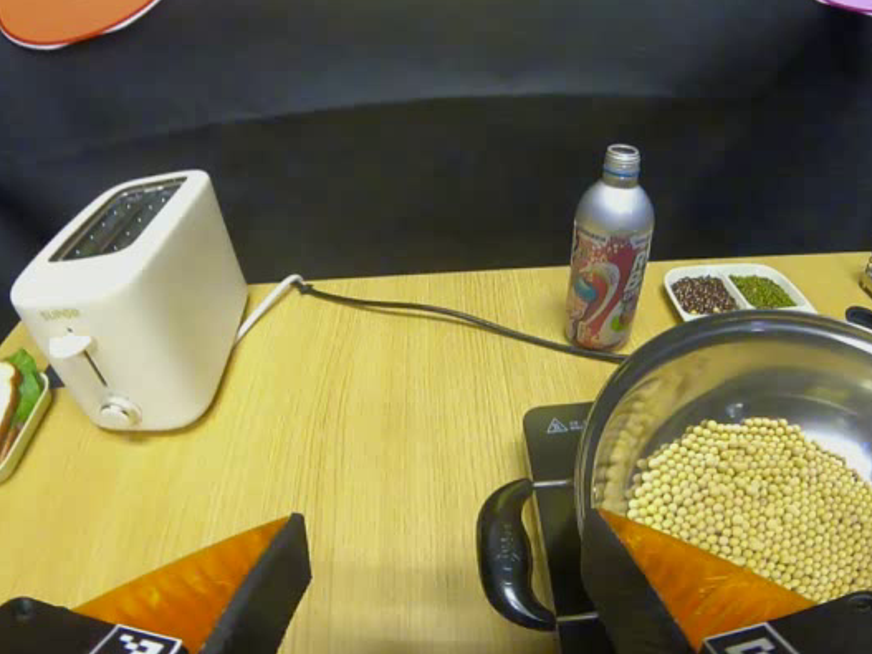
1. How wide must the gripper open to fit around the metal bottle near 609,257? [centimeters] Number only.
5.8
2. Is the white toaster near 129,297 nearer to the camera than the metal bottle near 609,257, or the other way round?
white toaster
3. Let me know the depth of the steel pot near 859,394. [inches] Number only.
10.4
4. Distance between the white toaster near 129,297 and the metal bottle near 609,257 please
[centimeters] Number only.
32.2
